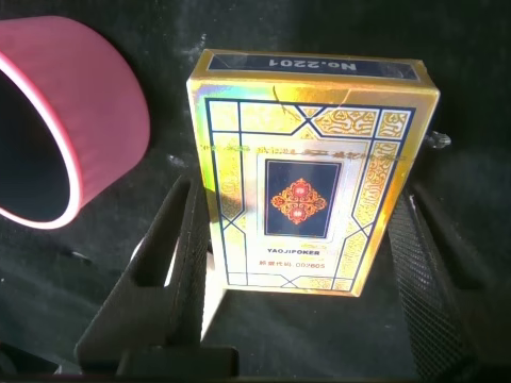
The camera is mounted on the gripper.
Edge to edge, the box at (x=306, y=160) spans 6.7 centimeters.
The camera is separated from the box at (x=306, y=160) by 10.9 centimeters.
